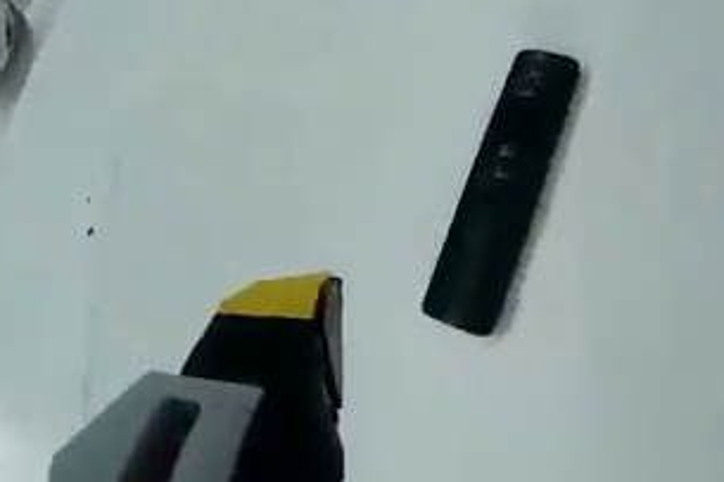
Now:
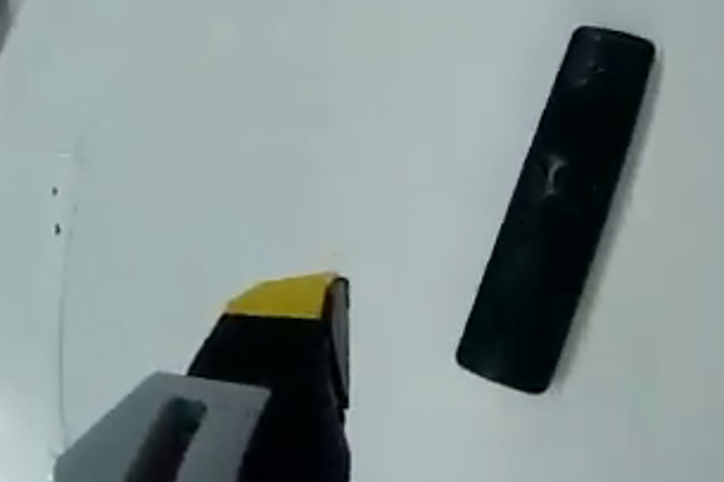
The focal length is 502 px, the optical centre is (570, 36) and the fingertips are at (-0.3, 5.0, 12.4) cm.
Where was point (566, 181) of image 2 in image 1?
[510, 168]
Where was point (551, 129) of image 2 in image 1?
[499, 127]
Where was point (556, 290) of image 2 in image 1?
[499, 258]
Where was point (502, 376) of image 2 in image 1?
[458, 323]
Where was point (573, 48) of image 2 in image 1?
[516, 66]
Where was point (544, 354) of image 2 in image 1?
[492, 306]
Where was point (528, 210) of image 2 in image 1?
[480, 190]
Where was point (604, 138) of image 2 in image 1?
[539, 135]
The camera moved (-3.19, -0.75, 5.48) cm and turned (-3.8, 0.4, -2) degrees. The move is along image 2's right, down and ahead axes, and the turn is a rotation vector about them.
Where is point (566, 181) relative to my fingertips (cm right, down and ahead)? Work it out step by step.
In image 1: (510, 168)
Lens distortion: small
Corrected for the turn = (510, 168) rotated by (3.8, -0.4, 2) degrees = (503, 131)
Shift in x = 503 - 566 = -63 px
Pixels from centre = 503 - 570 = -67 px
Depth = (focal length * move right - pixels from centre * move ahead) / shift = (502 * (-3.19) - (-67) * 5.48) / (-63) = (-1601.38 - (-367.16)) / (-63) = -1234.22 / (-63) = 19.6 cm
Right of the camera ~ -0.2 cm
Down from the camera ~ 5.8 cm
Offset = (right, down, depth) - fingertips = (-0.2, 5.8, 19.6) - (-0.3, 5.0, 12.4) = (0.1, 0.8, 7.2) cm
Would the fingertips close on that exact spot? no
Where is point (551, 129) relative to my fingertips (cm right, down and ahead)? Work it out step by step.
In image 1: (499, 127)
Lens distortion: small
Corrected for the turn = (499, 127) rotated by (3.8, -0.4, 2) degrees = (494, 90)
Shift in x = 494 - 551 = -57 px
Pixels from centre = 494 - 570 = -76 px
Depth = (focal length * move right - pixels from centre * move ahead) / shift = (502 * (-3.19) - (-76) * 5.48) / (-57) = (-1601.38 - (-416.48)) / (-57) = -1184.9 / (-57) = 20.8 cm
Right of the camera = (x - centre x) * depth / focal length = (551 - 570) * 20.8 / 502 = -0.8 cm
Down from the camera = (y - centre y) * depth / focal length = (129 - 36) * 20.8 / 502 = 3.9 cm
Offset = (right, down, depth) - fingertips = (-0.8, 3.9, 20.8) - (-0.3, 5.0, 12.4) = (-0.5, -1.1, 8.4) cm
Would the fingertips close on that exact spot? no
